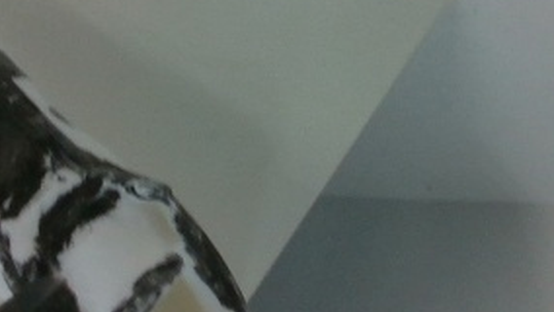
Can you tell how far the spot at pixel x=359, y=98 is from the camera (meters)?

0.338 meters.

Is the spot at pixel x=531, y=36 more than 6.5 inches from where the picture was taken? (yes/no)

Yes.

